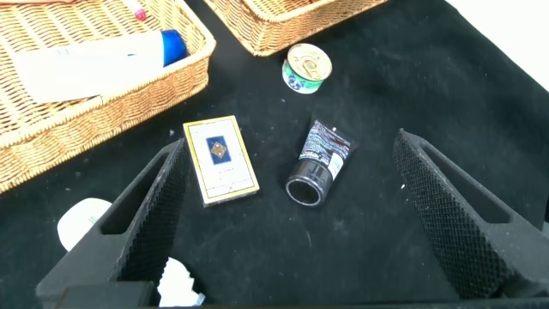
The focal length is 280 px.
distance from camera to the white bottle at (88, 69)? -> 28.4 centimetres
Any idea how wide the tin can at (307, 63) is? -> 5.9 centimetres
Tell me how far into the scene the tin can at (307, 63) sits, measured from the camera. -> 37.7 centimetres
